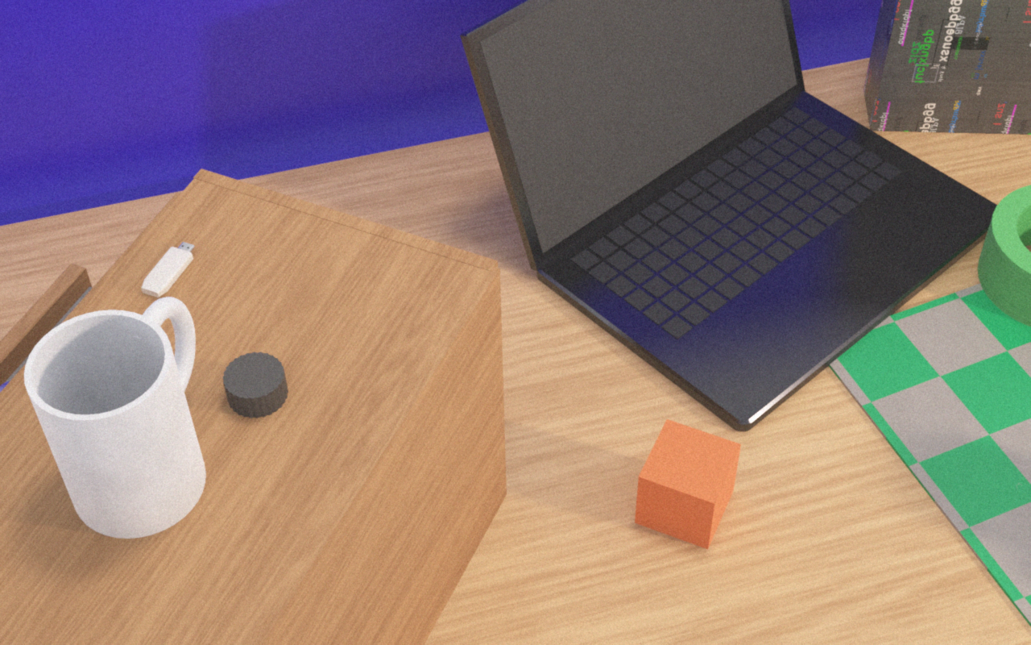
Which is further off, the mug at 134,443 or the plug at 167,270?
the plug
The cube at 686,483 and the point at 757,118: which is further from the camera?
the point at 757,118
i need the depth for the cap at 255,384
approx. 74.1cm
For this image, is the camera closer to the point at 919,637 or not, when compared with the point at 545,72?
yep
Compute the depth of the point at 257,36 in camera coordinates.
approx. 114.5cm
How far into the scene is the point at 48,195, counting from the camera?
approx. 120.0cm
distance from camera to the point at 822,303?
approx. 107.5cm
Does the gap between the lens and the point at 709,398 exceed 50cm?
yep
